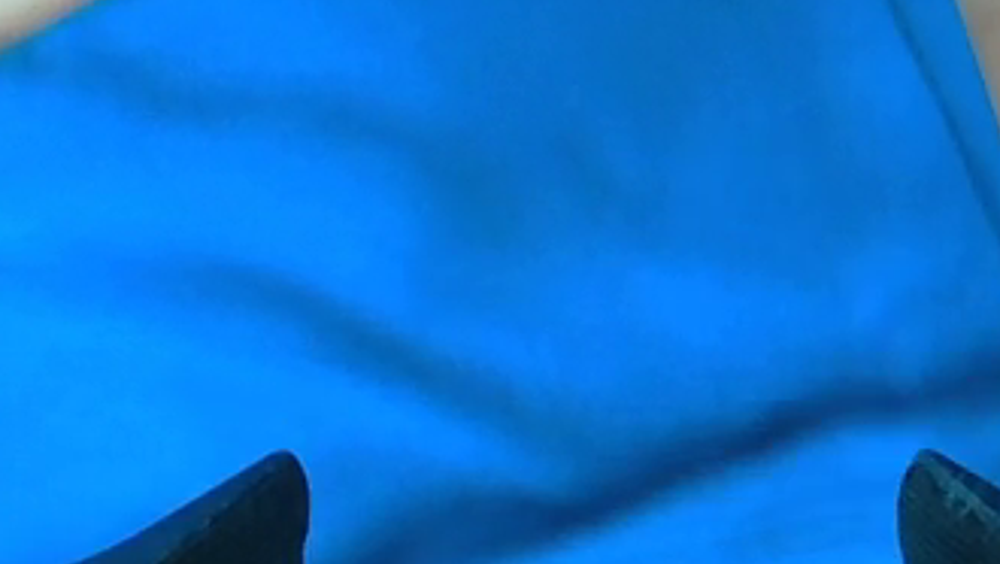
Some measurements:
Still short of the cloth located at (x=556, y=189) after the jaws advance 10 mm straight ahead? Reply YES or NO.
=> YES
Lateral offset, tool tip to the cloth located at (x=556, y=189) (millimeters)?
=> 6 mm to the left
